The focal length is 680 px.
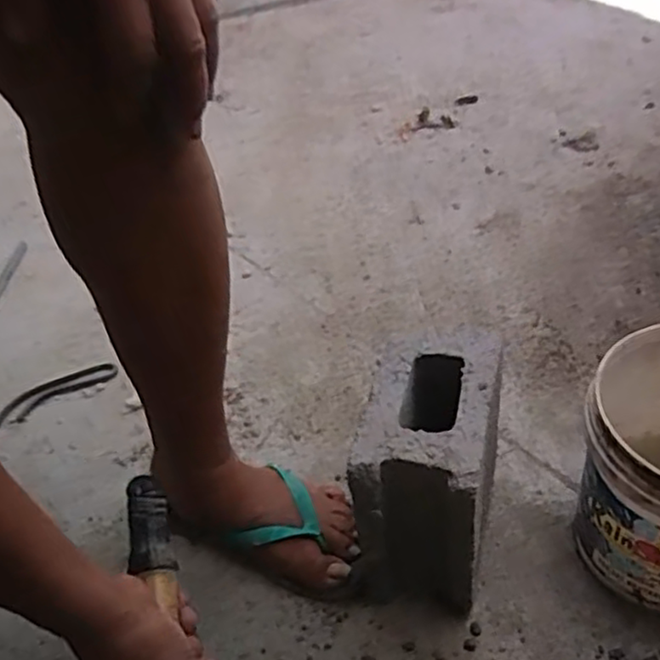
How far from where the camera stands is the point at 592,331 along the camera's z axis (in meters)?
0.86

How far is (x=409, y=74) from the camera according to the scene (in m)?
1.55

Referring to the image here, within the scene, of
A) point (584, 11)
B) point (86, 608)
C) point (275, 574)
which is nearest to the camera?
point (86, 608)

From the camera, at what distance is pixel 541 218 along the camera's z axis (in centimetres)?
108.7

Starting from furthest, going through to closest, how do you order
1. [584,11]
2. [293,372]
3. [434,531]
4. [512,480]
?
[584,11] → [293,372] → [512,480] → [434,531]

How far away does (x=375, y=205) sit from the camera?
3.763ft

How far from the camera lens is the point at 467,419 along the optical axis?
0.49m

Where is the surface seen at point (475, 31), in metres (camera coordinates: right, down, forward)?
(0.345, -0.647, 1.679)

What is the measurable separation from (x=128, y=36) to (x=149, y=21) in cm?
1.4

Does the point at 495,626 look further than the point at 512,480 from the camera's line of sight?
No

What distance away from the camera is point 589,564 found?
594 millimetres

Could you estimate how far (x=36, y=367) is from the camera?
913 mm

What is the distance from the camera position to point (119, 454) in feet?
2.55

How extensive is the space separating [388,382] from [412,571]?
6.41 inches

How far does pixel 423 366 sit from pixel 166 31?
0.921ft

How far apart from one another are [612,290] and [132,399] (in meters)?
0.64

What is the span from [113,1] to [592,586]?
0.56m

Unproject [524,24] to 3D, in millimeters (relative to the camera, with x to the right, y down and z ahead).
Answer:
(467, -685, 1718)

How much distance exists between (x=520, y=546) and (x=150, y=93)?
486 mm

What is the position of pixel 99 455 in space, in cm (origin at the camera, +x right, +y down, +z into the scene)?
(-25.3, 15.0, 78.5)

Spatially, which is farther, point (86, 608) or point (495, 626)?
point (495, 626)

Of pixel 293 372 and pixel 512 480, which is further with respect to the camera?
pixel 293 372

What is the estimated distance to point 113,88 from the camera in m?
0.41
